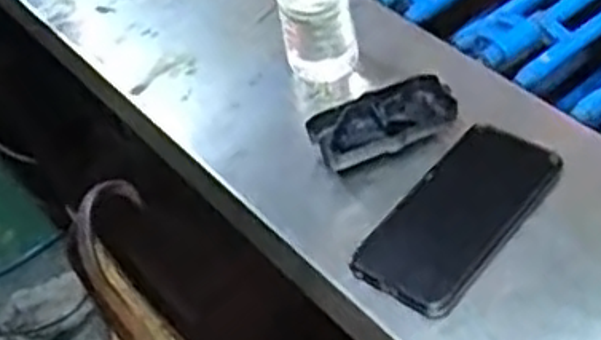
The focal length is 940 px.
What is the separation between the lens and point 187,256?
5.202ft

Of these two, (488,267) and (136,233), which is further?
(136,233)

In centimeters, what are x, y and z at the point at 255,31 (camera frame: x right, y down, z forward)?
(-4.0, -12.6, 85.3)

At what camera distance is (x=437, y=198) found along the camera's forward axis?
0.665 metres

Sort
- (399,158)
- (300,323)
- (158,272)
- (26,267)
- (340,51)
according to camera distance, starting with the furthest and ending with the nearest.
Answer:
(26,267) > (158,272) > (300,323) > (340,51) > (399,158)

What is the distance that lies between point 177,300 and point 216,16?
70.8 cm

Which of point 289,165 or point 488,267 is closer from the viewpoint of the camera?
point 488,267

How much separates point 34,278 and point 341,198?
3.560 feet

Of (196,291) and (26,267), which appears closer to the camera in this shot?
(196,291)

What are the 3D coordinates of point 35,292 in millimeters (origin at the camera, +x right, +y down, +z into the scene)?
(-445, 207, 1629)

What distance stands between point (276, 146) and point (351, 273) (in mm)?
150

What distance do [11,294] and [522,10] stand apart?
1.082 meters

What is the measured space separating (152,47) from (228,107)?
13.2 cm

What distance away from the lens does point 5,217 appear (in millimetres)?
1910

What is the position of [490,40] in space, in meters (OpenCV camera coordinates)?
(0.175, -0.119, 0.854)

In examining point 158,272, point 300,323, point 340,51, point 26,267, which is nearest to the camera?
point 340,51

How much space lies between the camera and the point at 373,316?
0.620 metres

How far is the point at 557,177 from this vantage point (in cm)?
66.5

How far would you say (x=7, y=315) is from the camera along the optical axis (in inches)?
63.85

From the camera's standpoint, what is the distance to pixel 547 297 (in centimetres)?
60.4

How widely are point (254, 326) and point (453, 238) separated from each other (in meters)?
0.814

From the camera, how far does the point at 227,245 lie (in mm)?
1567

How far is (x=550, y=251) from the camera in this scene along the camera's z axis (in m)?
0.626
